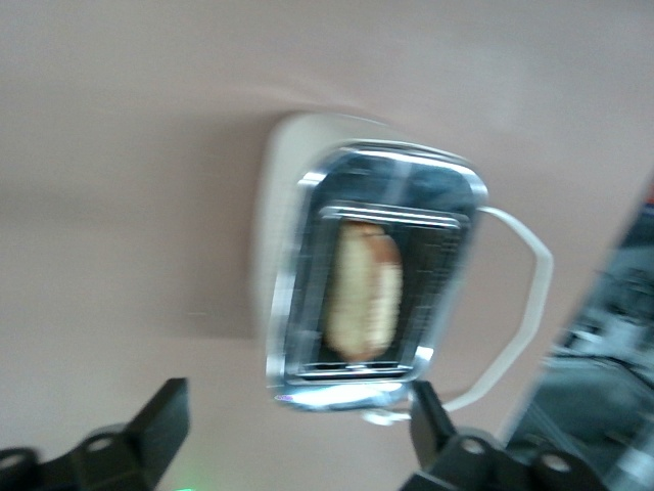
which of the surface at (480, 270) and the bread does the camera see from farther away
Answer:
the surface at (480, 270)
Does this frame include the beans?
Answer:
no
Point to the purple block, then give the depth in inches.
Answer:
I don't see a purple block.
